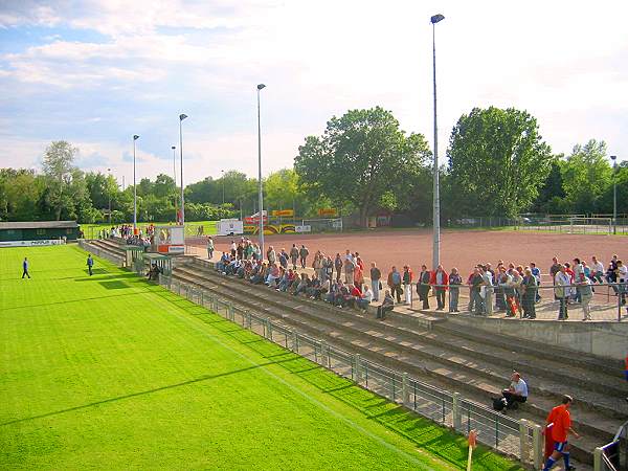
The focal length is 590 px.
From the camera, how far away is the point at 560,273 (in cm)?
1859

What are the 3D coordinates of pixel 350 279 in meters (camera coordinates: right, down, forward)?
(1.61, 1.98, 26.16)

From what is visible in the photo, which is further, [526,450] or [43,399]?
[43,399]

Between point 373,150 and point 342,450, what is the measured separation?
7027 centimetres

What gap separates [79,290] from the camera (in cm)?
3469

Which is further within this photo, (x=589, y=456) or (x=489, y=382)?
(x=489, y=382)

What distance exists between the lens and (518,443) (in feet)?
38.8

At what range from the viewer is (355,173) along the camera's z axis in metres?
79.9

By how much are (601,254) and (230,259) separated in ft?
80.1

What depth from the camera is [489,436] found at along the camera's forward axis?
1215 cm

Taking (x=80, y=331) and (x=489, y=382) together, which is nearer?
(x=489, y=382)

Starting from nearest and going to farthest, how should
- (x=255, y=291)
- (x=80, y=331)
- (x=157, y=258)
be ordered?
(x=80, y=331) → (x=255, y=291) → (x=157, y=258)

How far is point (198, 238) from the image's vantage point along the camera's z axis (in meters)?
70.1

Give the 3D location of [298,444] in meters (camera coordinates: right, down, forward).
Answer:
(-0.31, 4.33, 12.17)

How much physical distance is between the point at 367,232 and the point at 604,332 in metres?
59.6

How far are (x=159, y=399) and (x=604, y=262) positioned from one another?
2920cm

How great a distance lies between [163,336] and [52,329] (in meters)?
5.20

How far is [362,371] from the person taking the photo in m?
16.5

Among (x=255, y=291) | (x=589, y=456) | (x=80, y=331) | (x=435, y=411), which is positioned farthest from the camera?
(x=255, y=291)

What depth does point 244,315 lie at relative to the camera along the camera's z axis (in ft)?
78.2

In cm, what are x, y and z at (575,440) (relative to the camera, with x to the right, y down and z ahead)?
(516, 404, 1159)

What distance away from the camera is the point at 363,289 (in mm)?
25266

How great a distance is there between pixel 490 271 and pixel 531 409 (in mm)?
7762
